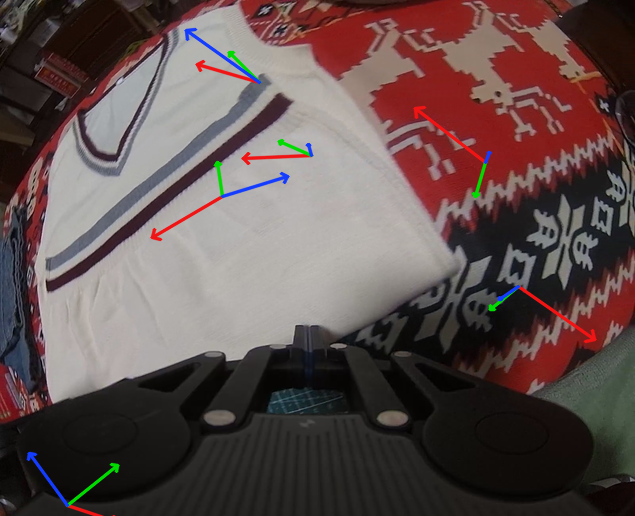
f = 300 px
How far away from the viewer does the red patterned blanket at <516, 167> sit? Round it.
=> ~16 cm
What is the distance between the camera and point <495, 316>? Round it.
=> ~15 cm
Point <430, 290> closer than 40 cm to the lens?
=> Yes
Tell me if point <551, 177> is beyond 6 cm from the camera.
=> Yes
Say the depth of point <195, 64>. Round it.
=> ~24 cm
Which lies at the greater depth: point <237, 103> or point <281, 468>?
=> Point <237, 103>
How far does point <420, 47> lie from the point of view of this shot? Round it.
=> ~19 cm
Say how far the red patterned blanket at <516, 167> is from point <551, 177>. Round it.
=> ~3 cm
